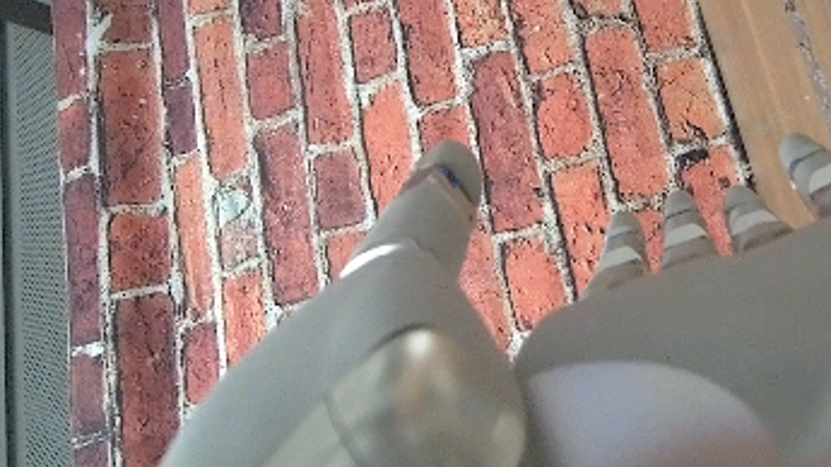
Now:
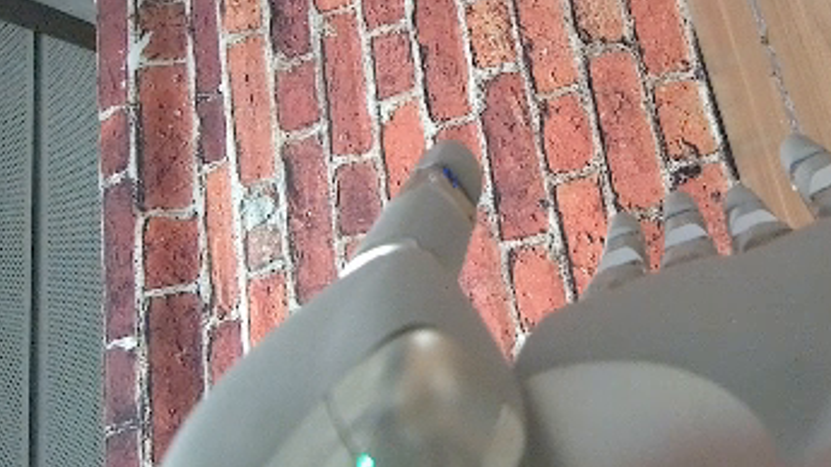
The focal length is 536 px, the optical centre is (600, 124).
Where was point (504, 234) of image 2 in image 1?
[496, 227]
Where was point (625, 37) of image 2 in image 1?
[623, 12]
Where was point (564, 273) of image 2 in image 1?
[562, 267]
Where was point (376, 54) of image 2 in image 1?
[355, 34]
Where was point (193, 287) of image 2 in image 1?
[164, 288]
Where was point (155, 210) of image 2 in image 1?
[120, 206]
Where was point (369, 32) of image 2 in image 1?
[346, 10]
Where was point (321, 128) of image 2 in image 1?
[296, 116]
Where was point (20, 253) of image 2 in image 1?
out of view
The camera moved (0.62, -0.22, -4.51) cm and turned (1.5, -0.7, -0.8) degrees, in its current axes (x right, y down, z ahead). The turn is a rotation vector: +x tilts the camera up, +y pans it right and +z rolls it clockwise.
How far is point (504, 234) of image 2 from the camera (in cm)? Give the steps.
Same point in image 1: (496, 227)
Lens distortion: small, but non-square pixels can throw off triangulation
Depth by eye ~ 62.5 cm
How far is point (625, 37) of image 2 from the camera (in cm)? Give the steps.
Same point in image 1: (623, 12)
Lens distortion: small, but non-square pixels can throw off triangulation
Depth by eye ~ 65.7 cm
